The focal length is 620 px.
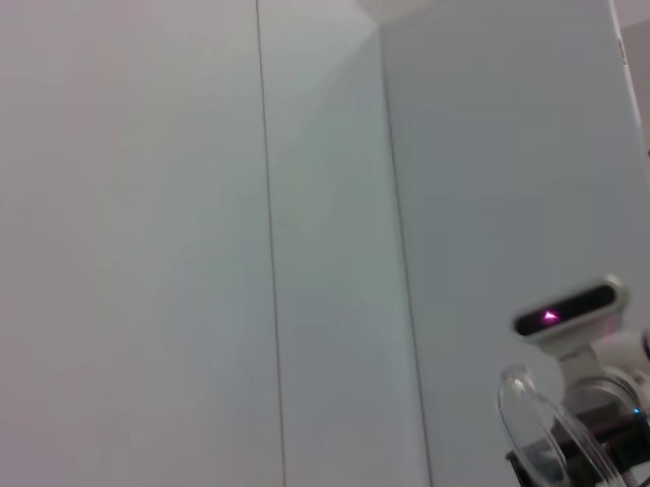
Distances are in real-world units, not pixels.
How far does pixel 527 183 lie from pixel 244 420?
0.612 metres

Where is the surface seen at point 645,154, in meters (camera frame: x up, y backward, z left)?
(0.136, -0.918, -0.481)

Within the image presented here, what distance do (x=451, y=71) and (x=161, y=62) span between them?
617mm

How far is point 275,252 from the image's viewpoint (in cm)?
74.8

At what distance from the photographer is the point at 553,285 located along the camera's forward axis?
0.943 m

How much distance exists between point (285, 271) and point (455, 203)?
1.348ft

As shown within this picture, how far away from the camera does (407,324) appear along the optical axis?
1.032 meters

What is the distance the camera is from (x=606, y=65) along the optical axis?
3.185ft

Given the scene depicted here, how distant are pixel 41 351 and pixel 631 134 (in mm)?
858

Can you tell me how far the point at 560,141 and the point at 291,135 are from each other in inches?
17.28

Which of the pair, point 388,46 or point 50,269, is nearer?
point 50,269

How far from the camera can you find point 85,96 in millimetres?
552

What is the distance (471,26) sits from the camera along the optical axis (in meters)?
1.102

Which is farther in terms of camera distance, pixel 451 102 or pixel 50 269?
pixel 451 102

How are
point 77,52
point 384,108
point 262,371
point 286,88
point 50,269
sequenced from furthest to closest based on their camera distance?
point 384,108, point 286,88, point 262,371, point 77,52, point 50,269

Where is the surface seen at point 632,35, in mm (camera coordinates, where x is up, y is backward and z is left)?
(691, -2029, -1022)

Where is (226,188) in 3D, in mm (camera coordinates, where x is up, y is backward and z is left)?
(66, -696, 102)

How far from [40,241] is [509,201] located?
0.742m

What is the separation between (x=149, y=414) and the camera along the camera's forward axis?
533mm

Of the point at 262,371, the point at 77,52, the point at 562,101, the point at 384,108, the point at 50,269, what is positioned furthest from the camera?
the point at 384,108

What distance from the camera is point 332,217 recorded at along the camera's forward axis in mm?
891

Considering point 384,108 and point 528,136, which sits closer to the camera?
point 528,136

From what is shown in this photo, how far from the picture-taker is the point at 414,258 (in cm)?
106.7
